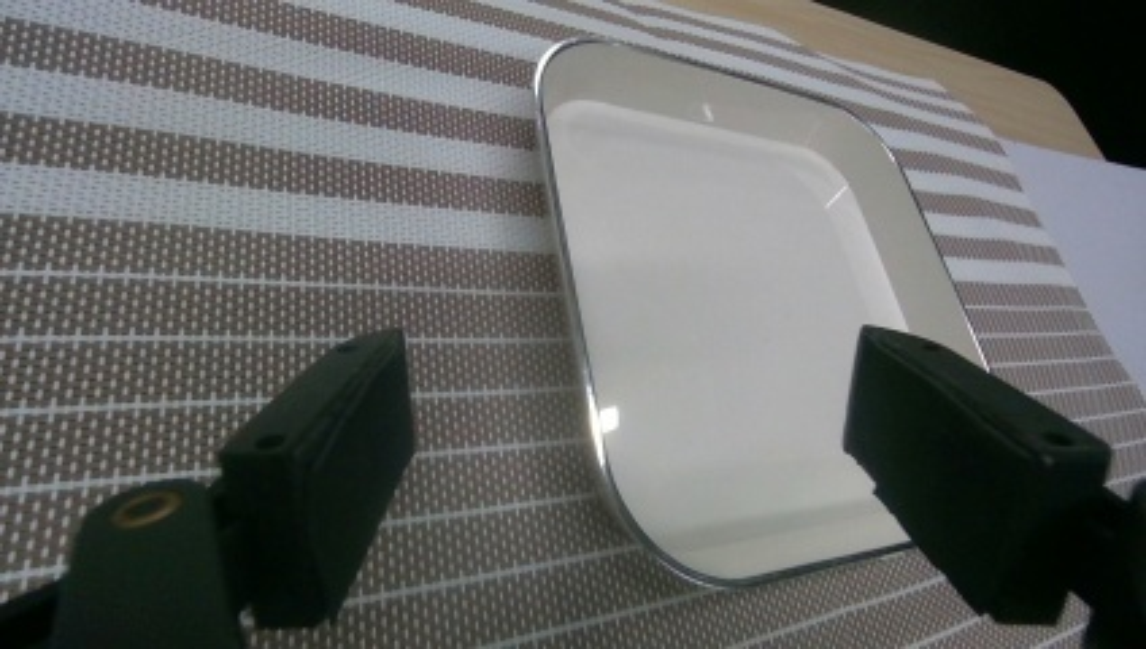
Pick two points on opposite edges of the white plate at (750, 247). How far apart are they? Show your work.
True span ≈ 15.5 cm
Edges: (731, 78), (813, 563)
Apparent span = √((813 - 731)² + (563 - 78)²) = 492 px
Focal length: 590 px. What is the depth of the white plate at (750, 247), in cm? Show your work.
Distance from the camera = focal length × true span / apparent span = 590 × 15.5 / 492 = 18.6 cm
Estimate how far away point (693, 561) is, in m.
0.136
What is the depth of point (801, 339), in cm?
18.3
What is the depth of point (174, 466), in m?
0.101
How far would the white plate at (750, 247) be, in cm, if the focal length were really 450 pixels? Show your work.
Distance from the camera = focal length × true span / apparent span = 450 × 15.5 / 492 = 14.2 cm
